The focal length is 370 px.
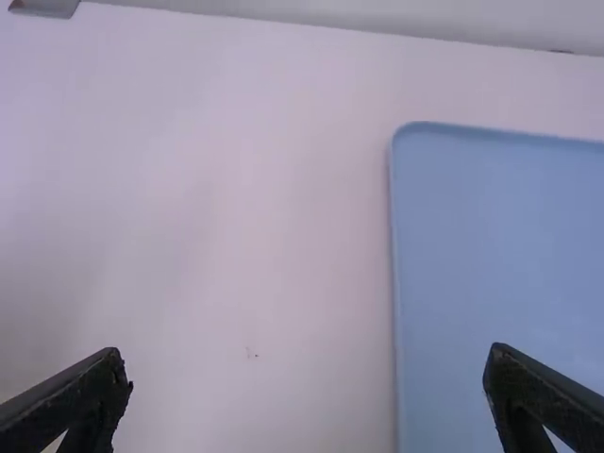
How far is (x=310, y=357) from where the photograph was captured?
0.810 ft

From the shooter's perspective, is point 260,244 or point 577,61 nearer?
point 260,244

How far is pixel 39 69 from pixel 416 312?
0.402 meters

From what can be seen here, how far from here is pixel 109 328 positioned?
0.805 ft

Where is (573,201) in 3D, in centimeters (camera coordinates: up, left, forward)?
(2.6, -23.6, 32.1)

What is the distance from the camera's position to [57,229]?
0.902ft

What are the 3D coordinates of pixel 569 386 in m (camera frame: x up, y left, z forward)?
(-0.029, -0.050, 0.069)

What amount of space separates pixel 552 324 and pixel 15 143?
447 mm

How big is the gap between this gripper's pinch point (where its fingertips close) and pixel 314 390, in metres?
0.158

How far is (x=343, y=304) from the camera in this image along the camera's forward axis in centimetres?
26.5

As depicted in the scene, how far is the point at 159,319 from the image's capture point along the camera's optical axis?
25.1cm

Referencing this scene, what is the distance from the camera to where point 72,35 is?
1.219ft

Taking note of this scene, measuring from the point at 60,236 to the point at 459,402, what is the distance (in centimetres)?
30.3

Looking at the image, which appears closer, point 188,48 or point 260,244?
point 260,244

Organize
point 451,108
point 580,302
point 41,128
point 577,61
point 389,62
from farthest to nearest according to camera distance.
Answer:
point 577,61 → point 389,62 → point 451,108 → point 41,128 → point 580,302

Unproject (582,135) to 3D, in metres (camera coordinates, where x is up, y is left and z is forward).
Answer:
(0.095, -0.277, 0.363)

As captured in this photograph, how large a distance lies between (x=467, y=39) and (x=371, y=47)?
0.133m

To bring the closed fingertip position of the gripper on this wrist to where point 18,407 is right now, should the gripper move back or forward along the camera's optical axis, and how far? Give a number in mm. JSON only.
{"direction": "back", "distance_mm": 31}

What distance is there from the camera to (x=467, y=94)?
1.236 ft

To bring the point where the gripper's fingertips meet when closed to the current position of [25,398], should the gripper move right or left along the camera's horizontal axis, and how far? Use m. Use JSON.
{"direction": "left", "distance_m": 0.051}

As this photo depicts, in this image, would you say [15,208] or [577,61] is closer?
[15,208]

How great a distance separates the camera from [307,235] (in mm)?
288

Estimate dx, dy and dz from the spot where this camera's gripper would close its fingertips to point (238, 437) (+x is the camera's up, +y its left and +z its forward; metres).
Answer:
(-0.090, 0.040, 0.127)

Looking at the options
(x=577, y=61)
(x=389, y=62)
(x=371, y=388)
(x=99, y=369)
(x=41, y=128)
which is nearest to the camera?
(x=99, y=369)

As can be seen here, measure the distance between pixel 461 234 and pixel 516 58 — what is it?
0.253 m

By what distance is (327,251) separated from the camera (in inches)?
11.15

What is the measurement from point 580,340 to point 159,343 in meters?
0.295
